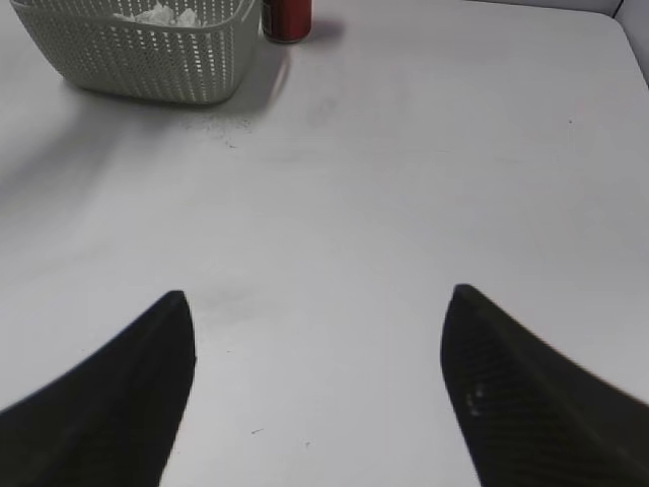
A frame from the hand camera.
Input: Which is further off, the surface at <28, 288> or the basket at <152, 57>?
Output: The basket at <152, 57>.
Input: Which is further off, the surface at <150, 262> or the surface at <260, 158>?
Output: The surface at <260, 158>.
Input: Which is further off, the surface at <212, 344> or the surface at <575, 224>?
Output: The surface at <575, 224>.
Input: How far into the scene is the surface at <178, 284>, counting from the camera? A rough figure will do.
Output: 354mm.
